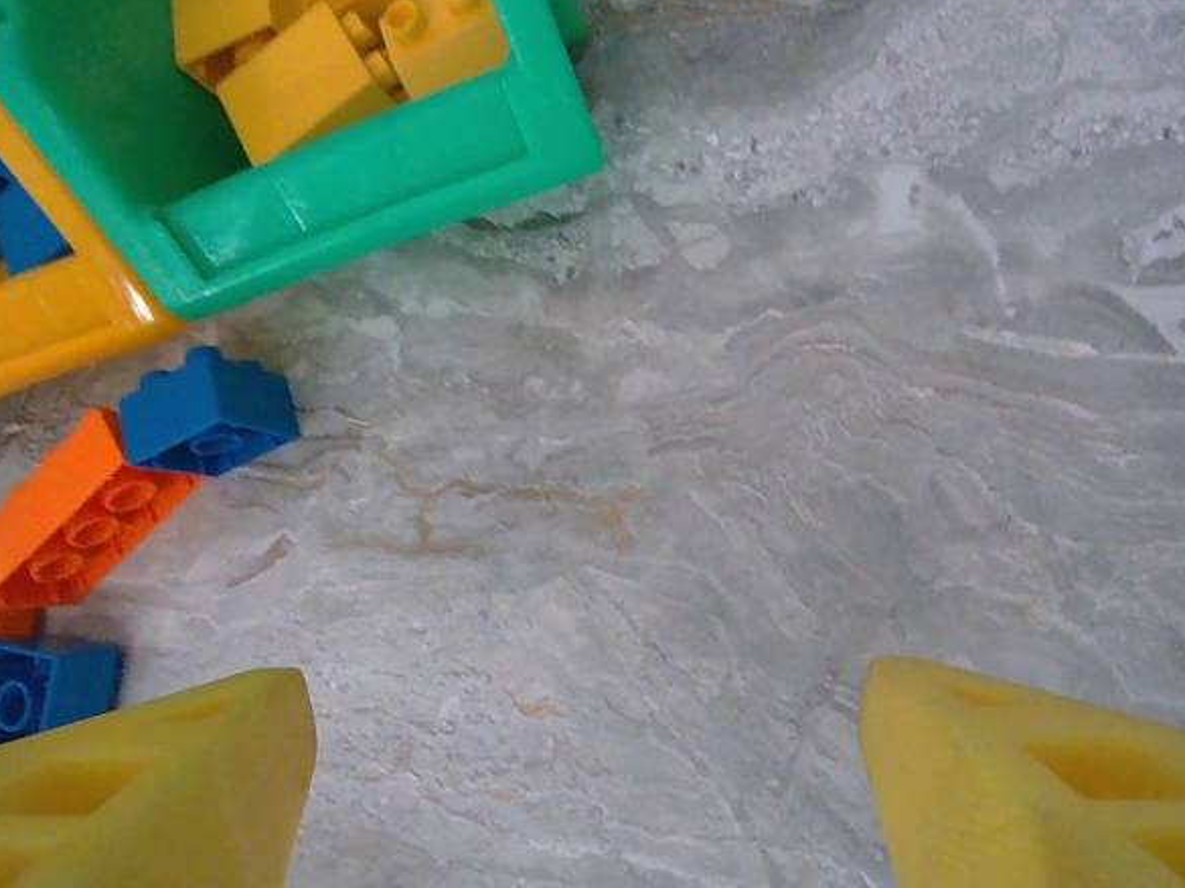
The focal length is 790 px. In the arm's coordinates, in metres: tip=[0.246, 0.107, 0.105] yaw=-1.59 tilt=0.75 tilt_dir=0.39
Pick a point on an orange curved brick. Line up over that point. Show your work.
Orange curved brick: pixel (86, 507)
Going straight down, the gripper lands at: (728, 647)
Offset right in the image ≈ -0.163 m
Offset up in the image ≈ 0.037 m
Image right, in the arm's axes = (cos(yaw), sin(yaw)) = (cos(-1.59), sin(-1.59)) = (-0.019, -1.000)
Image up, in the arm's axes = (-sin(yaw), cos(yaw)) = (1.000, -0.019)
Move = offset right * image right + offset up * image up = -0.163 * (-0.019, -1.000) + 0.037 * (1.000, -0.019) = (0.040, 0.162) m
New position = tip + move = (0.246, 0.107) + (0.040, 0.162) = (0.286, 0.269) m
Length of the move = sqrt(0.040^2 + 0.162^2) = 0.167 m
Already lined up (within 0.02 m)? 0.167 >= 0.02, so no
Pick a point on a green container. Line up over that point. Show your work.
Green container: pixel (213, 230)
Going straight down, the gripper lands at: (728, 647)
Offset right in the image ≈ -0.109 m
Offset up in the image ≈ 0.100 m
Image right, in the arm's axes = (cos(yaw), sin(yaw)) = (cos(-1.59), sin(-1.59)) = (-0.019, -1.000)
Image up, in the arm's axes = (-sin(yaw), cos(yaw)) = (1.000, -0.019)
Move = offset right * image right + offset up * image up = -0.109 * (-0.019, -1.000) + 0.100 * (1.000, -0.019) = (0.102, 0.107) m
New position = tip + move = (0.246, 0.107) + (0.102, 0.107) = (0.348, 0.214) m
Length of the move = sqrt(0.102^2 + 0.107^2) = 0.148 m
Already lined up (within 0.02 m)? 0.148 >= 0.02, so no
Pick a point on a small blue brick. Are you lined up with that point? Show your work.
Small blue brick: pixel (207, 416)
Going straight down, the gripper lands at: (728, 647)
Offset right in the image ≈ -0.120 m
Offset up in the image ≈ 0.057 m
Image right, in the arm's axes = (cos(yaw), sin(yaw)) = (cos(-1.59), sin(-1.59)) = (-0.019, -1.000)
Image up, in the arm's axes = (-sin(yaw), cos(yaw)) = (1.000, -0.019)
Move = offset right * image right + offset up * image up = -0.120 * (-0.019, -1.000) + 0.057 * (1.000, -0.019) = (0.059, 0.119) m
New position = tip + move = (0.246, 0.107) + (0.059, 0.119) = (0.305, 0.226) m
Length of the move = sqrt(0.059^2 + 0.119^2) = 0.133 m
Lined up (within 0.02 m)? 0.133 >= 0.02, so no
